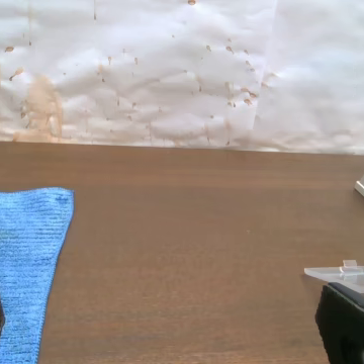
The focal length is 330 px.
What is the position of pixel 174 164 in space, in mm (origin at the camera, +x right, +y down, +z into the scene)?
(-14, -30, 552)

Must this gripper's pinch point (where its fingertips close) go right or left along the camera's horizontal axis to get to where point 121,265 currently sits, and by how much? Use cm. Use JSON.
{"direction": "left", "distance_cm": 5.4}

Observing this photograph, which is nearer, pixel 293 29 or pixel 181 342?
pixel 181 342

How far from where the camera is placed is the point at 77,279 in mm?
308

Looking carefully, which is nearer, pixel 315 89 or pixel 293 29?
pixel 293 29

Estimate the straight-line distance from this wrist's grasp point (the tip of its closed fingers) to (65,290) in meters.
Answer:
0.23

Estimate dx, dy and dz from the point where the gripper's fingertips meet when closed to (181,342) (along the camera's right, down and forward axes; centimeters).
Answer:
(0.8, 9.6, 17.4)

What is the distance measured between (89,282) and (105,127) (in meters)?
0.34

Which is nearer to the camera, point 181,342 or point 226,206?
point 181,342

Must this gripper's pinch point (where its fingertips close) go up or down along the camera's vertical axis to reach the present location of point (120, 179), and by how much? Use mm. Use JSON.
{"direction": "up", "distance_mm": 40}

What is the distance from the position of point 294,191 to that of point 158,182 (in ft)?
0.70

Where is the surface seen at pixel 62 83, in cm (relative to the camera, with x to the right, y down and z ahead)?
(-19.8, -16.3, 52.6)

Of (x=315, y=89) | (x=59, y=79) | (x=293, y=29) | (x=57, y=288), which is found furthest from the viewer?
(x=315, y=89)

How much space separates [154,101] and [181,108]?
49 millimetres

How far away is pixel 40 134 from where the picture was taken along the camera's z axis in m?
0.56

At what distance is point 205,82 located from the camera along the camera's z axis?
576 mm

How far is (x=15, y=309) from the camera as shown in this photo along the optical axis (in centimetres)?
26.5

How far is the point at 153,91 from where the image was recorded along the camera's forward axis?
565mm

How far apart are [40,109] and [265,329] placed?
471 millimetres

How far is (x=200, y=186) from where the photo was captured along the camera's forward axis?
1.644 feet

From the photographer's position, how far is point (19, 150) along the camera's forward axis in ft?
1.71

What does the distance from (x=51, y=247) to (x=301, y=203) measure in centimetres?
35.0

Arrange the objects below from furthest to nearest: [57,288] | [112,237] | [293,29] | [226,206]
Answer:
[293,29] → [226,206] → [112,237] → [57,288]

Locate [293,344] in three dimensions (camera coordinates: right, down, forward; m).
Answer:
(0.094, 0.138, 0.287)

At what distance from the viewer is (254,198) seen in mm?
489

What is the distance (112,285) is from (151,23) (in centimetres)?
40.7

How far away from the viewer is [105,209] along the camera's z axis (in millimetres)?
415
